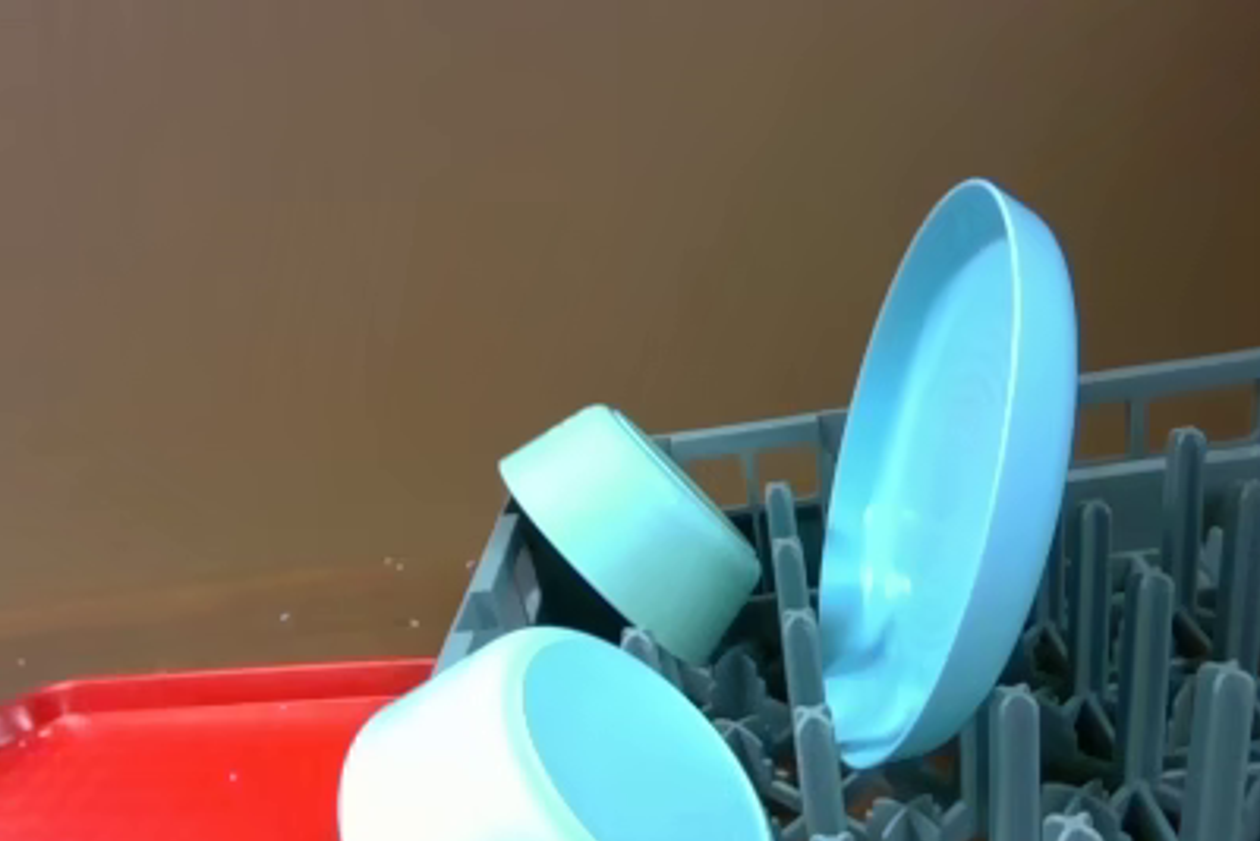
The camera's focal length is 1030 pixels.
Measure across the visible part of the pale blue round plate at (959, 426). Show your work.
True span ≈ 15.4 cm
Opposite edges: (890, 758), (1010, 197)
Span in pixels = √((1010 - 890)² + (758 - 197)²) = 574 px
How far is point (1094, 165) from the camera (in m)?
0.52
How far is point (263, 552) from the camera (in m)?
0.67
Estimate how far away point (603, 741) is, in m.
0.25
